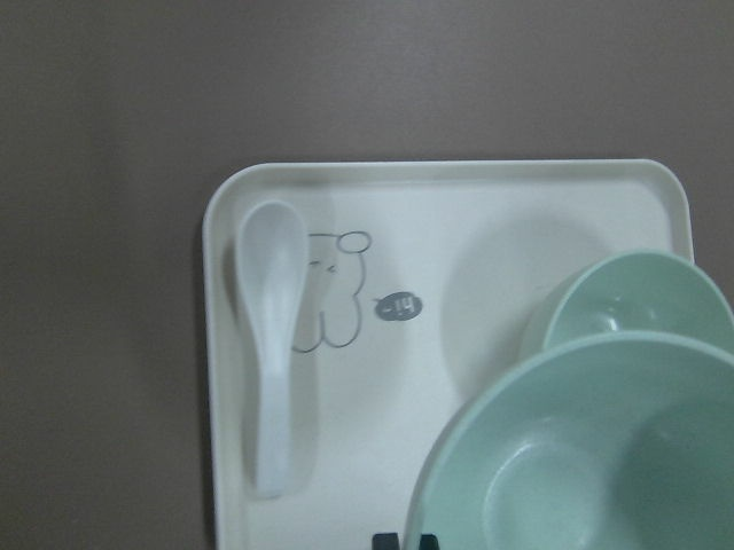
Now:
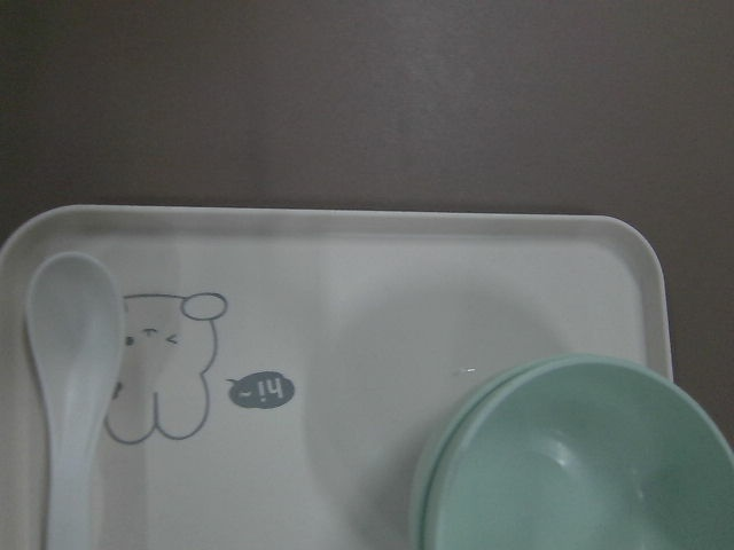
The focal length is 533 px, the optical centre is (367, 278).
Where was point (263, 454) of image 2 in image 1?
[403, 355]
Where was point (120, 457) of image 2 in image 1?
[300, 362]
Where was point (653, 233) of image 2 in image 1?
[678, 172]
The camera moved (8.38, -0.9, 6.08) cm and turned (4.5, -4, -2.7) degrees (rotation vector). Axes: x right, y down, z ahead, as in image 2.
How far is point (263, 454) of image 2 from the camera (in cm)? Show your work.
In image 1: (403, 355)
Lens distortion: small
With the camera's turn undone = (403, 355) rotated by (-4.5, 4, 2.7) degrees = (437, 402)
Disparity in x = 437 - 263 = 174 px
Pixels from centre = 437 - 367 = 70 px
Depth = (focal length * move right - pixels from centre * move ahead) / disparity = (533 * 8.38 - 70 * 6.08) / 174 = (4466.54 - 425.6) / 174 = 4040.94 / 174 = 23.2 cm
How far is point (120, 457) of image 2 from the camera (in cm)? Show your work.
In image 1: (300, 362)
Lens distortion: small
With the camera's turn undone = (300, 362) rotated by (-4.5, 4, 2.7) degrees = (332, 402)
Disparity in x = 332 - 120 = 212 px
Pixels from centre = 332 - 367 = -35 px
Depth = (focal length * move right - pixels from centre * move ahead) / disparity = (533 * 8.38 - (-35) * 6.08) / 212 = (4466.54 - (-212.8)) / 212 = 4679.34 / 212 = 22.1 cm
